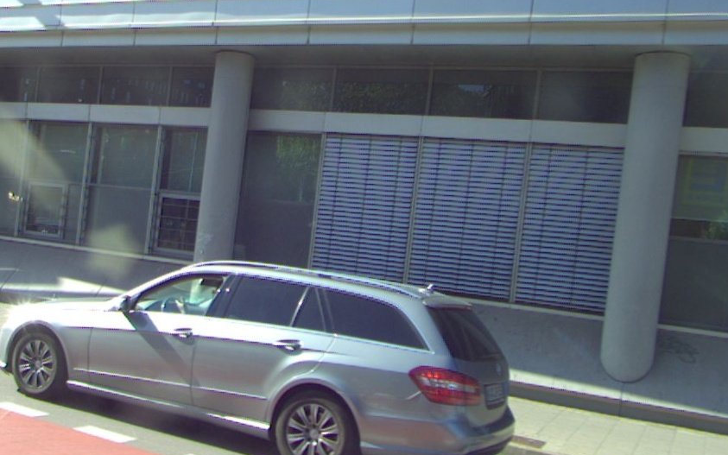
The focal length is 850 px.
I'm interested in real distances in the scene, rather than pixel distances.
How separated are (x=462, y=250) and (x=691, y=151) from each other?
10.1 feet

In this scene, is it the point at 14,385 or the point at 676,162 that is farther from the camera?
the point at 676,162

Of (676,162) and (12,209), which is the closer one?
(676,162)

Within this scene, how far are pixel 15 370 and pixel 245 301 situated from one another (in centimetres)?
249

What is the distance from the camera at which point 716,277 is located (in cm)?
1175

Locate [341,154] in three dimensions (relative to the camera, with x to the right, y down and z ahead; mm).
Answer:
(-387, -1055, 13161)

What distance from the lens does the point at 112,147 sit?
15.0m

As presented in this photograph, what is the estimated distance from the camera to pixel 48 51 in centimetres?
1418

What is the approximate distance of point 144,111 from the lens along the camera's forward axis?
14.2 m

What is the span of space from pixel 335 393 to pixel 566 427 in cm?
420

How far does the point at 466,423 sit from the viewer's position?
6.13 metres

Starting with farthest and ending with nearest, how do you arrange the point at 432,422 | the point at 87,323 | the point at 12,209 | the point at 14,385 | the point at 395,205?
the point at 12,209 > the point at 395,205 > the point at 14,385 > the point at 87,323 > the point at 432,422

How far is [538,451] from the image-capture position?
8.43 metres

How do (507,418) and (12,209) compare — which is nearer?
(507,418)

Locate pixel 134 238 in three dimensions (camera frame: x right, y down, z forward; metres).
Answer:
(-4.01, 0.17, 14.45)

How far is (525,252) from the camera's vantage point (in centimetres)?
1226

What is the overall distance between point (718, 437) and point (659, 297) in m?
1.69

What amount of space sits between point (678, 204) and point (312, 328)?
23.0ft

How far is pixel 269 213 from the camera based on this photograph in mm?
13660

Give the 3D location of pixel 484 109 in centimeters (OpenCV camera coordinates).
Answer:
(165, -160, 1268)

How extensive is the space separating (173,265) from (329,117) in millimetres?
3472

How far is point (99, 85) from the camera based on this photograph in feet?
48.7

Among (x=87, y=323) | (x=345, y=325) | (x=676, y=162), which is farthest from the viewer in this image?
(x=676, y=162)
